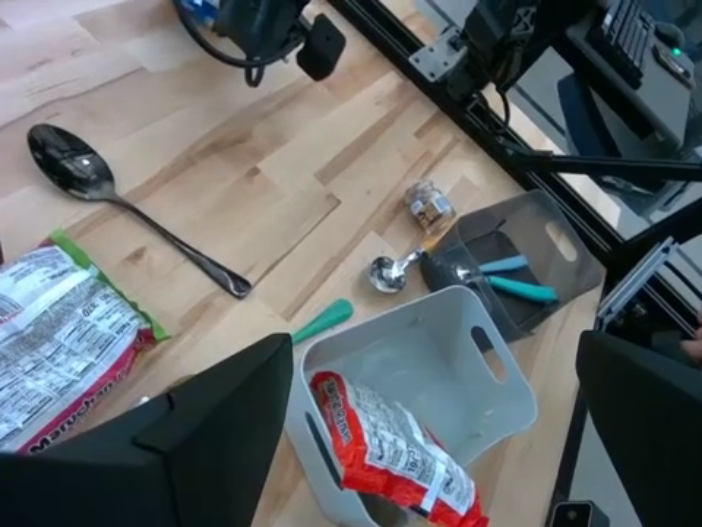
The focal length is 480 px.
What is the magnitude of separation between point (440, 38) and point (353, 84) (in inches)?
8.77

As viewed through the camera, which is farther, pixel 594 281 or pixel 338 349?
pixel 594 281

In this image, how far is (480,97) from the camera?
71.1 cm

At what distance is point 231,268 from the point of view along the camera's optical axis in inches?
16.79

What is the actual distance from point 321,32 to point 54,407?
1.283 feet

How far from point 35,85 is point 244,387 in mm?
457

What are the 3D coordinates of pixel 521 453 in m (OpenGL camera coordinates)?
(0.174, -0.194, -0.467)

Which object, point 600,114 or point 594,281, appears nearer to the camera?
point 594,281

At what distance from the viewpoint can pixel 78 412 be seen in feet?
0.99

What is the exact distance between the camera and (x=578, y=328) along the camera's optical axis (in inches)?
23.82

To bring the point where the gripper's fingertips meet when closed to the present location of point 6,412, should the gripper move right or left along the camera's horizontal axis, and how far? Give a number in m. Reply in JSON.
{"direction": "left", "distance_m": 0.210}

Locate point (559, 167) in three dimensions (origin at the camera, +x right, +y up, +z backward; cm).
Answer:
(30.1, 13.9, -65.9)

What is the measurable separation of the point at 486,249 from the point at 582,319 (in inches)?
7.12

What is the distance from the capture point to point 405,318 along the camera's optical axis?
1.419 ft

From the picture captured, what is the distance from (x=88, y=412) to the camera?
31.2 centimetres

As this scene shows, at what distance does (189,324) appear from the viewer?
387mm

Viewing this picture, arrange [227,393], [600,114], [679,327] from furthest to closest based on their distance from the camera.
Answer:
[600,114]
[679,327]
[227,393]

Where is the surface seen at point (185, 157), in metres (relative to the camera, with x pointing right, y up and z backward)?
(-0.154, 0.099, -0.459)

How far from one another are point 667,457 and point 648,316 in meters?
0.77

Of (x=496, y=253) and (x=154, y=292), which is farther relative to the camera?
(x=496, y=253)

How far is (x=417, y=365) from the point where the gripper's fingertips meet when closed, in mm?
362

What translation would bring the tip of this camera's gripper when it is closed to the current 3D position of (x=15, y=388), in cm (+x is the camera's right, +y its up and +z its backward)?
(-21.0, -5.1, -17.6)

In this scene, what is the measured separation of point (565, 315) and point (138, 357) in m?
0.50

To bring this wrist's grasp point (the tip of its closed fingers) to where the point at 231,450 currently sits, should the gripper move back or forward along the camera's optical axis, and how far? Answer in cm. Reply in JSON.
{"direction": "back", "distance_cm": 3.0}

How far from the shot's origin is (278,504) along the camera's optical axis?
0.35 metres

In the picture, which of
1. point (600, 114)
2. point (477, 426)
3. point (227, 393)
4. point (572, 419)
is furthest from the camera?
point (600, 114)

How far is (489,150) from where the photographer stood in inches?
27.27
